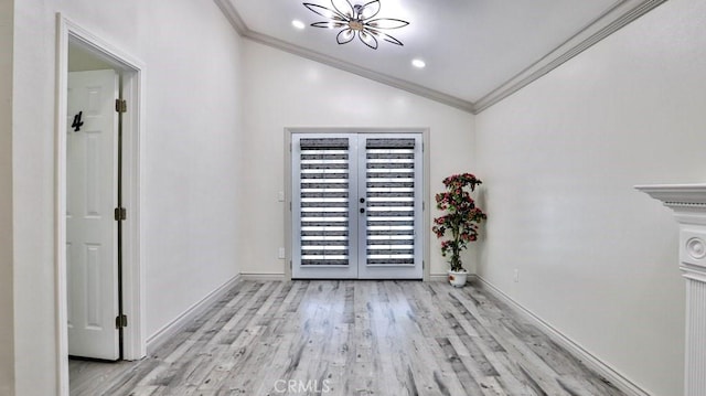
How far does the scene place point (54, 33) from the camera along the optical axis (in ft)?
5.92

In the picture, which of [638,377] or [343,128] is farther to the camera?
[343,128]

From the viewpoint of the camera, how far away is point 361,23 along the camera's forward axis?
10.8ft

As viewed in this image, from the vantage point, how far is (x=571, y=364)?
96.4 inches

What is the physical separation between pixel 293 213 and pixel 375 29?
2.57 metres

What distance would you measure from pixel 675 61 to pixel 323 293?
12.1 feet

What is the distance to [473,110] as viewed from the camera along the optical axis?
4770 millimetres

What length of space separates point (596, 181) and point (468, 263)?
2621 mm

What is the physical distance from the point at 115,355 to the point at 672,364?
3.45 meters

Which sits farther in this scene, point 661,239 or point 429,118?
point 429,118

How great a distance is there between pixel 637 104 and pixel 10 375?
356 cm

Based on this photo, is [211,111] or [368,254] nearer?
[211,111]

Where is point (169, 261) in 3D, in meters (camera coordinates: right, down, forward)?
(-1.55, 0.54, 2.89)

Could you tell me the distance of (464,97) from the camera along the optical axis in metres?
4.61

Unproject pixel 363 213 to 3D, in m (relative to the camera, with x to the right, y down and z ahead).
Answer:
(0.15, 0.22, 4.84)

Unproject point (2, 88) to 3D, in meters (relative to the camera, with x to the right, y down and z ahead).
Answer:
(-1.60, -0.50, 1.57)

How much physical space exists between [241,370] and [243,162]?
3.03m

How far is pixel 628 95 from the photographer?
209 centimetres

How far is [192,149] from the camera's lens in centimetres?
331

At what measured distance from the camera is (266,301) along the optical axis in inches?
154

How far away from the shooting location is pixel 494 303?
12.6 ft

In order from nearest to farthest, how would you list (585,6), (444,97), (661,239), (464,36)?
(661,239) → (585,6) → (464,36) → (444,97)

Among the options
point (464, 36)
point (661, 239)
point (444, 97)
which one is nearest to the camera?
point (661, 239)
